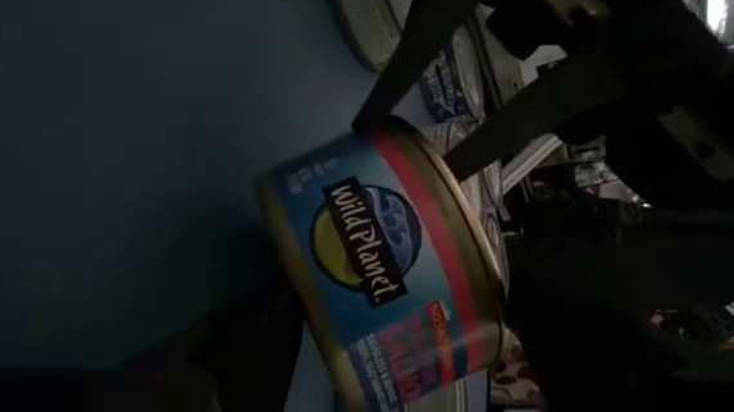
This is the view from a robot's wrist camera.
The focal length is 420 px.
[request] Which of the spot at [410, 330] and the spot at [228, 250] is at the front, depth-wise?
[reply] spot at [410, 330]
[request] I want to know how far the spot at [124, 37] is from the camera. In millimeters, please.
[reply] 121
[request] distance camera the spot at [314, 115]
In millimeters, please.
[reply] 201
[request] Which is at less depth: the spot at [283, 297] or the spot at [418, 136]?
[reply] spot at [283, 297]
